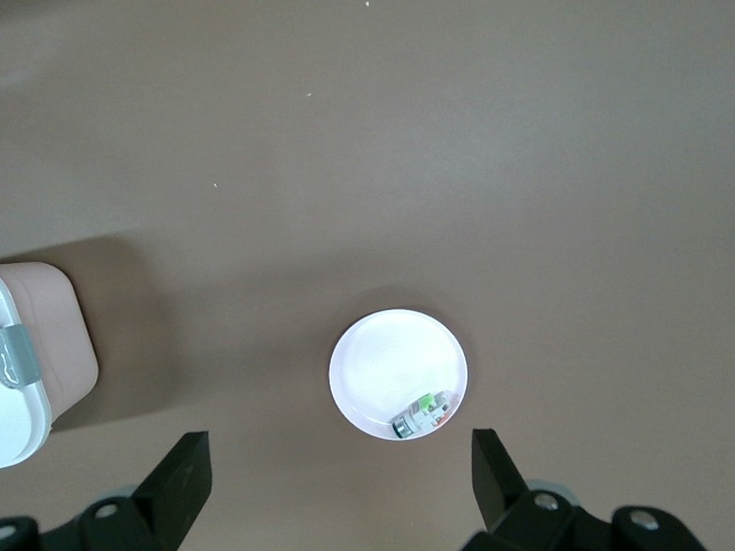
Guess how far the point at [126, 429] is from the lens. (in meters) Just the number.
0.637
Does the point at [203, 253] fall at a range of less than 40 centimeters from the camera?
no
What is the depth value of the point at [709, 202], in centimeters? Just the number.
56.1
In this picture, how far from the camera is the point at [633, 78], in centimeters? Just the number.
54.0
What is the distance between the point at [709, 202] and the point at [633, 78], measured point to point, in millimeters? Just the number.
186
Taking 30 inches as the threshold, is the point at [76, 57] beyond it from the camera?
no
